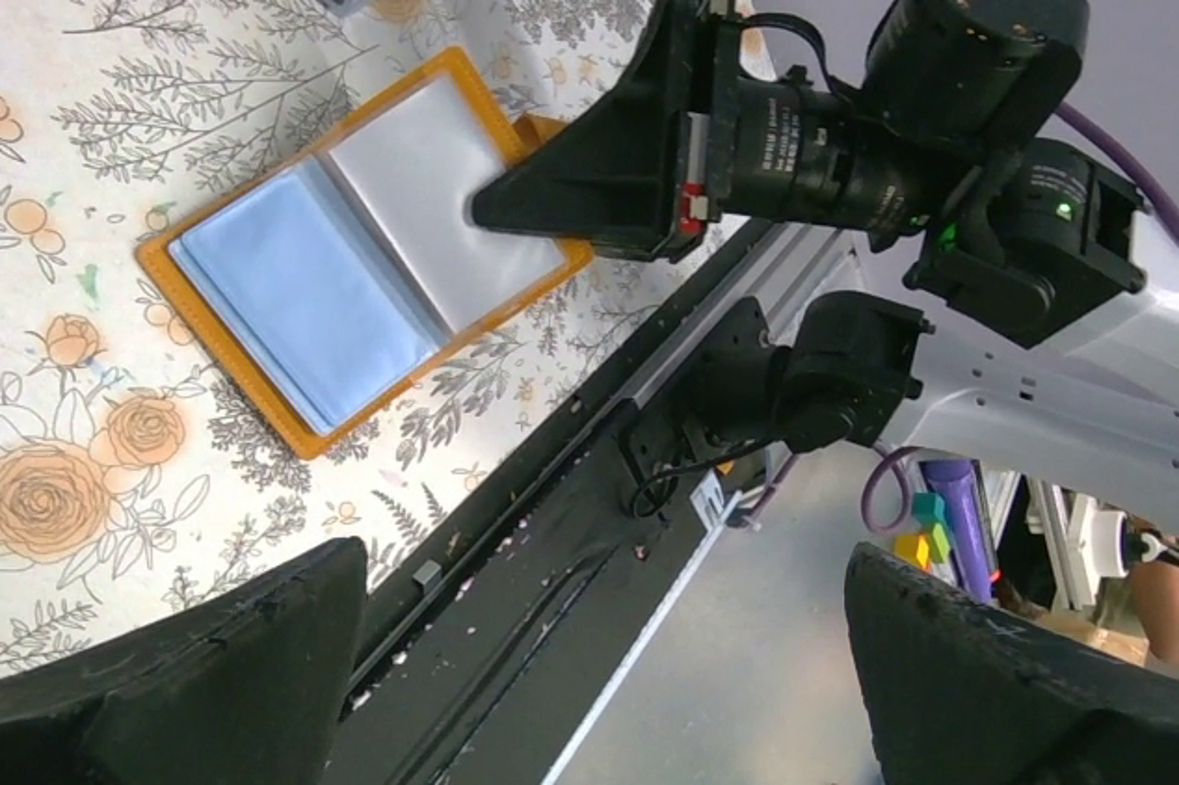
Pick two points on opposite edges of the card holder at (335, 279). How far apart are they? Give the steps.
Physical size ≈ 10.4 cm
Opposite edges: (306, 151), (450, 354)
Apparent size = √((450 − 306)² + (354 − 151)²) = 249 px
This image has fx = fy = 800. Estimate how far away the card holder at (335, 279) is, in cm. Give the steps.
Depth = focal length × physical size / apparent size = 800 × 10.4 / 249 = 33.4 cm
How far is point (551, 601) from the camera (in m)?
0.46
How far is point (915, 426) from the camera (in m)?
0.47
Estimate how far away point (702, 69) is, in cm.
33.2
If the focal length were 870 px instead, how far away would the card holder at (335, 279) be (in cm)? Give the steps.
Depth = focal length × physical size / apparent size = 870 × 10.4 / 249 = 36.3 cm
